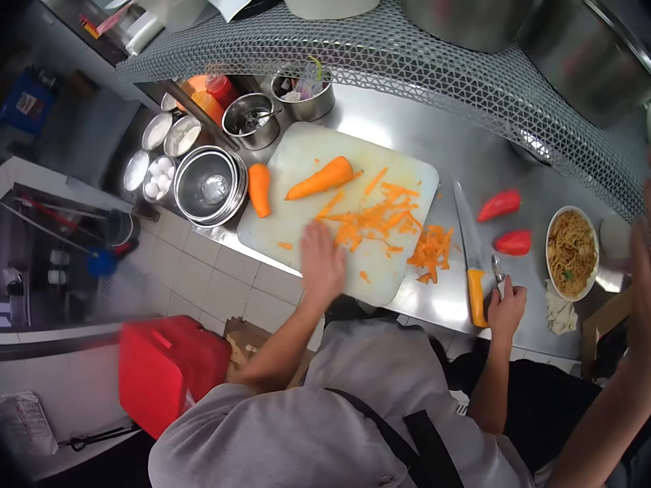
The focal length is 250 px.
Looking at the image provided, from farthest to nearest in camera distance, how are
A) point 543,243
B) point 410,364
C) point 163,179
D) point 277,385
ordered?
1. point 163,179
2. point 543,243
3. point 277,385
4. point 410,364

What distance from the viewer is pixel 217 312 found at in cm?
148.4

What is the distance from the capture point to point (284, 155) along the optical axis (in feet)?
1.887

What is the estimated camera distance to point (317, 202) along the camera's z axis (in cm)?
55.2

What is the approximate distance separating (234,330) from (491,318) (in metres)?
1.428

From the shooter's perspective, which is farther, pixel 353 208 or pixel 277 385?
pixel 353 208

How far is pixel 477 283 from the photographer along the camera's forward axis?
485mm

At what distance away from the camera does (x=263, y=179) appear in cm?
53.6

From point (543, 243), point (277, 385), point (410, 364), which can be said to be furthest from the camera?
point (543, 243)

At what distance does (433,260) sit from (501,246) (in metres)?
0.171

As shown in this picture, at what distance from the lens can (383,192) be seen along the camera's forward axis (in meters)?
0.532

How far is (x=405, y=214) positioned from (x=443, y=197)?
0.118 meters

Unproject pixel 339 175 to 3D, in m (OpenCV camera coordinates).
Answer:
(0.028, -0.143, 0.512)

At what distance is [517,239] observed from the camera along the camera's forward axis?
0.452 meters

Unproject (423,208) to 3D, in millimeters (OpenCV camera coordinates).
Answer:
(215, -77, 518)

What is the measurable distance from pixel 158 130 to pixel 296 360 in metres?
0.917

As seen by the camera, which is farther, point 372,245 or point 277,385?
point 372,245

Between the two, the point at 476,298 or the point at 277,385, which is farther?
the point at 476,298

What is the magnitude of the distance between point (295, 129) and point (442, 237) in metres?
0.440

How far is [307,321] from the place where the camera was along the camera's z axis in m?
0.462

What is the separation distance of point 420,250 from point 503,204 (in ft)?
0.783

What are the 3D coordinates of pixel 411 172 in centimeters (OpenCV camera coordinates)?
(19.7, -16.5, 53.7)

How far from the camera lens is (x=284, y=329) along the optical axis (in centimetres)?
44.4
